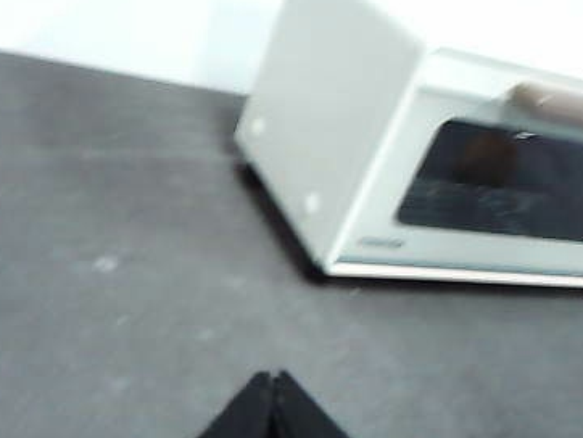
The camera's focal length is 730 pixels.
How far is the point at (x=49, y=219) away from the point at (x=111, y=197)? Answer in cm. Just the number. 6.5
Hey, which is nearer the camera, the point at (x=261, y=398) or the point at (x=111, y=197)? point at (x=261, y=398)
I need to know which of the point at (x=247, y=234) and the point at (x=501, y=105) is farther from the camera. point at (x=247, y=234)
